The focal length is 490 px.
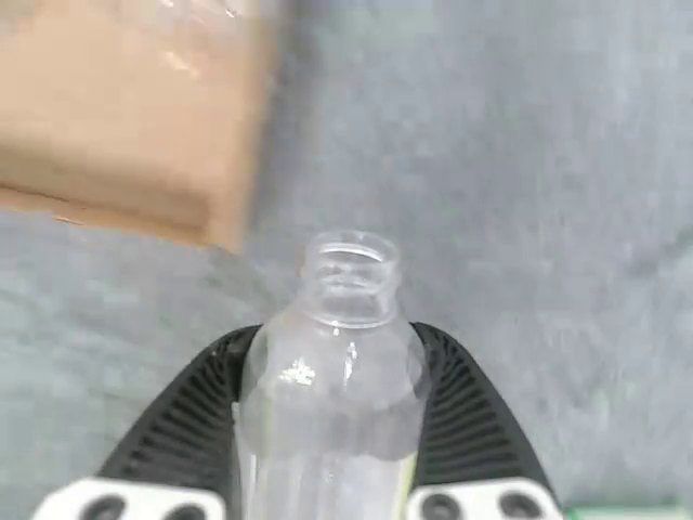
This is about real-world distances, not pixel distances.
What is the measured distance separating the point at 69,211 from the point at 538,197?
8.91 inches

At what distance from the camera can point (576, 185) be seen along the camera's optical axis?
26.4 centimetres

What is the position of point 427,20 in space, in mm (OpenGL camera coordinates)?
(35, 117, -238)

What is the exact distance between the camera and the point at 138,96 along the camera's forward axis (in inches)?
8.48

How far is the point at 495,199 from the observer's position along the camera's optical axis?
25.5 cm

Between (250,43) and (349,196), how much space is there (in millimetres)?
81

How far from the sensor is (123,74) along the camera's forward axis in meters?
0.215

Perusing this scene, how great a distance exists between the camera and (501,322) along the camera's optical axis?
266 millimetres

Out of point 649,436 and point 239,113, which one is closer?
point 239,113

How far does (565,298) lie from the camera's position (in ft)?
0.894

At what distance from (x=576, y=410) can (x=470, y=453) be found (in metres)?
0.231

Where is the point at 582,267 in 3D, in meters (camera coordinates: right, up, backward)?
(0.125, -0.003, -0.272)

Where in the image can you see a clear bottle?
[345, 367]

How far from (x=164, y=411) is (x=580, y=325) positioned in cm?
24.6

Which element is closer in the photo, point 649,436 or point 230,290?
point 230,290

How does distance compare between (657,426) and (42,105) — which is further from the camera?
(657,426)

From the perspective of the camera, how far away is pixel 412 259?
0.249 meters

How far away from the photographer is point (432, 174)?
0.808 feet
